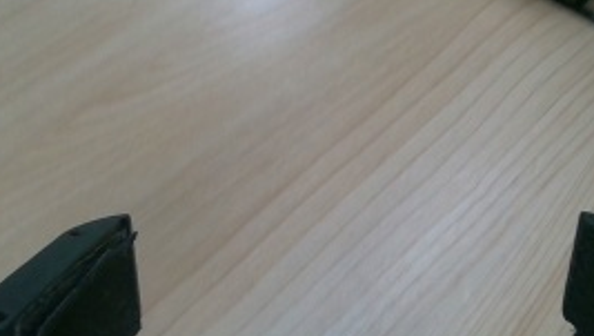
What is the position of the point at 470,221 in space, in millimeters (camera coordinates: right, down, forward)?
(66, 21, 183)

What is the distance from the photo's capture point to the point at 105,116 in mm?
229

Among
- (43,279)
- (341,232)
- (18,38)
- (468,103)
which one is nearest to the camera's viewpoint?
(43,279)

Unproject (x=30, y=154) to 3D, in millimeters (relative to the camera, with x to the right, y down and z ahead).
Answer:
(-122, -6, 220)

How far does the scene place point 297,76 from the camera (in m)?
0.234

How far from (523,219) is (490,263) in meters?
0.024

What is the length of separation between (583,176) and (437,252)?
69mm

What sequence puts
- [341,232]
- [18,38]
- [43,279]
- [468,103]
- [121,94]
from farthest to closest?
[18,38] > [121,94] > [468,103] > [341,232] > [43,279]

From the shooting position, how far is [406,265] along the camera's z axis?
0.175 meters

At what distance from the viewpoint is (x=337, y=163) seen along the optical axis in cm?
20.3

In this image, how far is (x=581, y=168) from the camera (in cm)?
19.2

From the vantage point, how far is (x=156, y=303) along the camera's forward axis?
17.5 cm

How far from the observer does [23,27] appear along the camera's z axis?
0.273 m

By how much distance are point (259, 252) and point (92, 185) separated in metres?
0.081

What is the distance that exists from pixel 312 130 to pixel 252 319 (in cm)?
8.7

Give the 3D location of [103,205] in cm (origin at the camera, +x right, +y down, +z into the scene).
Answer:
(-8.1, 1.6, 20.2)

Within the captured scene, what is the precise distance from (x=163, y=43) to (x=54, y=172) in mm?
87

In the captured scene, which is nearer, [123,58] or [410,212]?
[410,212]

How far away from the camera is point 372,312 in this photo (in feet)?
0.544

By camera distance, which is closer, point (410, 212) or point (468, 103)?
point (410, 212)

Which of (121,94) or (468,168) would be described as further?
(121,94)

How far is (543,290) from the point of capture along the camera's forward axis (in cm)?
16.5

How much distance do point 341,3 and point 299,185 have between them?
0.376ft
